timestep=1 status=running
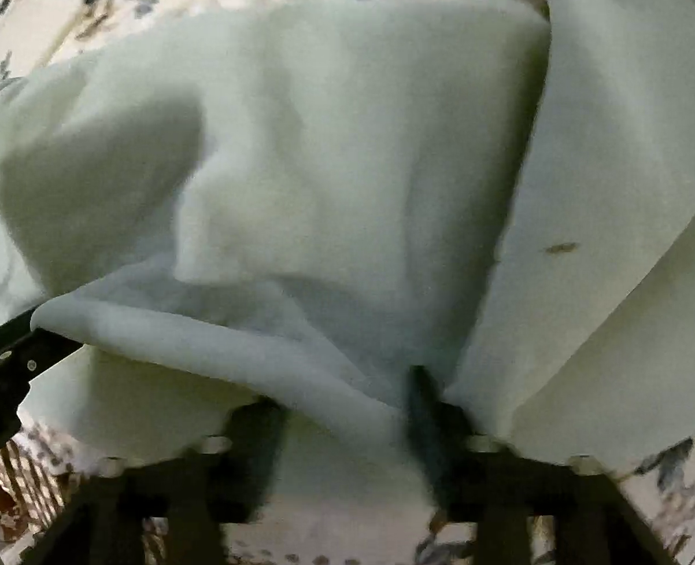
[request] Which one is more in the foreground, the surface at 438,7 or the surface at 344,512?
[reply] surface at 438,7
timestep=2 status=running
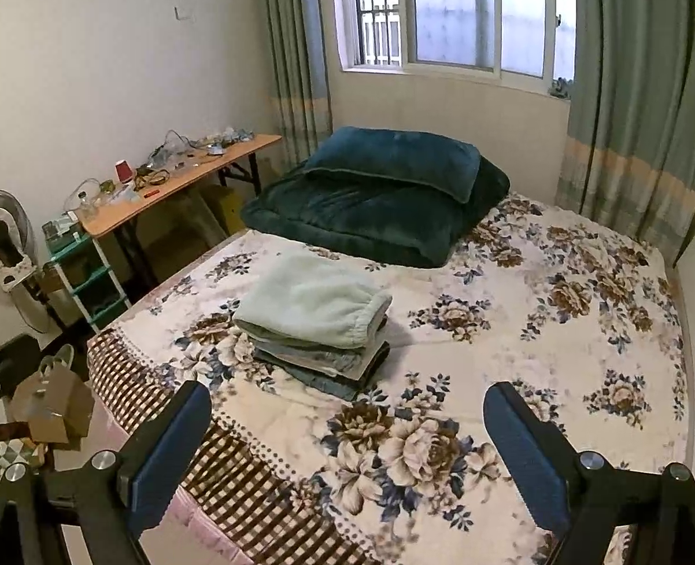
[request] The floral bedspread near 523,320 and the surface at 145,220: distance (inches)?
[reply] 80.4
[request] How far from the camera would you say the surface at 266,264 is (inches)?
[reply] 49.0
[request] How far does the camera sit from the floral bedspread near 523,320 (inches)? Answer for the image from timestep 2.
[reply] 38.0
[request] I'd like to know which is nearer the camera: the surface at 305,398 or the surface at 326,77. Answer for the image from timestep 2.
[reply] surface at 305,398
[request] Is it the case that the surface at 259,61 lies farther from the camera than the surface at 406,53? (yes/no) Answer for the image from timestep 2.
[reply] Yes.
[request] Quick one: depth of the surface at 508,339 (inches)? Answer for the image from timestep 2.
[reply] 36.4
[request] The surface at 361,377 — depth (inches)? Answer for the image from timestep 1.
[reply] 4.0
